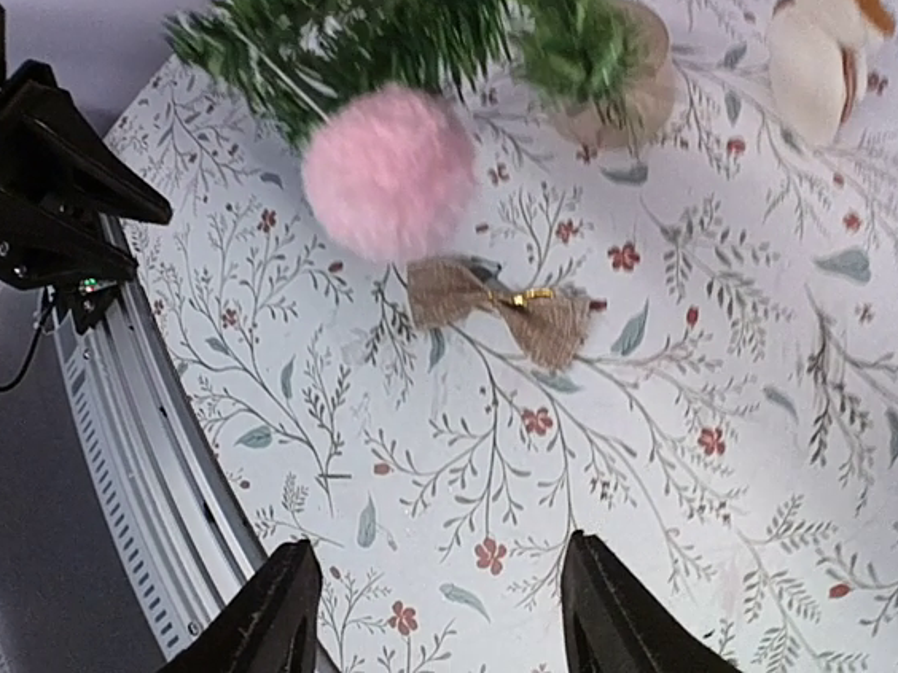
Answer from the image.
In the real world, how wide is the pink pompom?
Around 5.1 cm, I'd say.
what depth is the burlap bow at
Roughly 27.9 cm from the viewpoint.
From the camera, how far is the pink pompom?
Somewhere near 14.6 cm.
